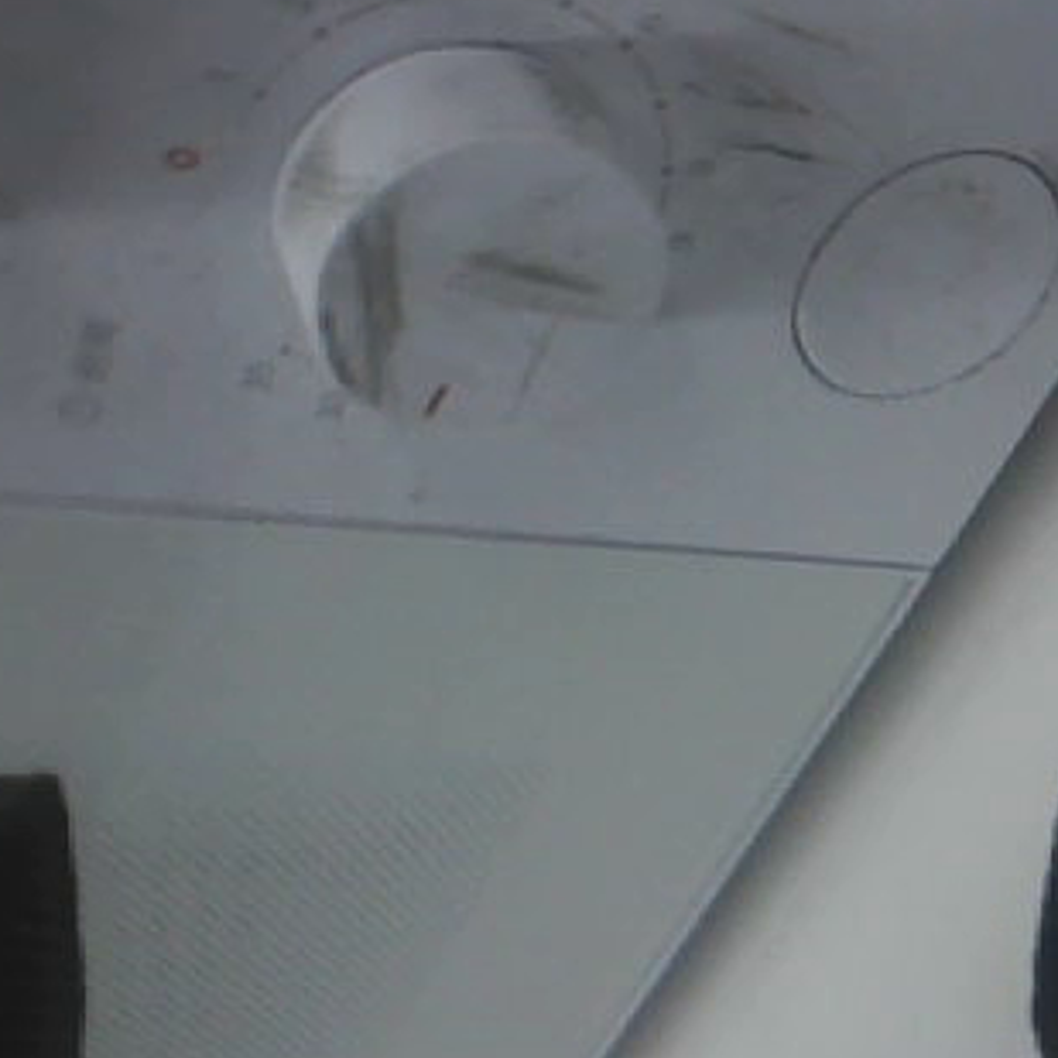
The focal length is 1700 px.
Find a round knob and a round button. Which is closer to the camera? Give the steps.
Round knob: pixel (463, 210), depth: about 16.1 cm
Round button: pixel (929, 282), depth: about 20.7 cm
Depths: 16.1 < 20.7
Closer to the camera: round knob
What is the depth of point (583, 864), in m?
0.269
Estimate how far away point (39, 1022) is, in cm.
11.2
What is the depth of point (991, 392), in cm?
22.3
